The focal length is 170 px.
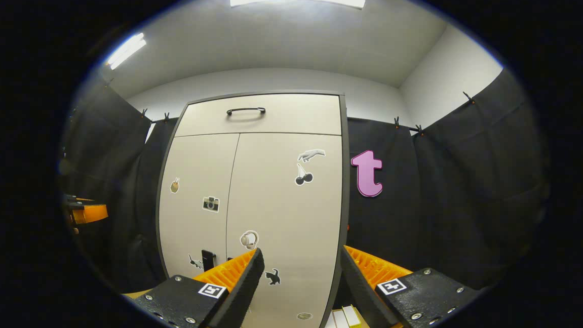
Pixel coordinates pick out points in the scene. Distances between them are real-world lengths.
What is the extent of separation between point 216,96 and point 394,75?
238.8cm

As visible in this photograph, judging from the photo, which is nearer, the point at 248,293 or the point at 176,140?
the point at 248,293

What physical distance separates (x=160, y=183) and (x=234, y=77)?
2200mm

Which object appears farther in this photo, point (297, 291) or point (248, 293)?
point (297, 291)

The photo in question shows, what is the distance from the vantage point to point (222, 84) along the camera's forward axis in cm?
191.2

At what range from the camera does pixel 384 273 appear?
7.1 cm

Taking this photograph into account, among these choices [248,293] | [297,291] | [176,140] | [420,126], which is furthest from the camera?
[420,126]

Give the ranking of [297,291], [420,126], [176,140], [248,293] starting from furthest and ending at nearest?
1. [420,126]
2. [176,140]
3. [297,291]
4. [248,293]

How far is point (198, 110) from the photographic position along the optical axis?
1.635ft

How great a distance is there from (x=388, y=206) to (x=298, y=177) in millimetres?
646

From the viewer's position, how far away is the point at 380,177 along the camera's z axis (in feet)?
2.509

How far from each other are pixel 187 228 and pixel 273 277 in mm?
257

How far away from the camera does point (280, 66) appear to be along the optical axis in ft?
6.391

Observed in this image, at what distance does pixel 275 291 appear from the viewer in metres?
0.254

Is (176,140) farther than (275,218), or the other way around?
(176,140)

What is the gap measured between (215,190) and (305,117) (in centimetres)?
31.1

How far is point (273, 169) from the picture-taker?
1.164ft

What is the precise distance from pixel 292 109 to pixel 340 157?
0.694 feet

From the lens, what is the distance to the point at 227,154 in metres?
0.391

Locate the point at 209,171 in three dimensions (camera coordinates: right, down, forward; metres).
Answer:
(-0.208, 0.020, 0.377)

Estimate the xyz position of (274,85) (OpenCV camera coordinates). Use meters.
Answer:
(-0.234, -1.178, 1.898)

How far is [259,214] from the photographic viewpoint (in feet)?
1.045

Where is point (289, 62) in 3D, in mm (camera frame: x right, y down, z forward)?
(-40, -1628, 1854)
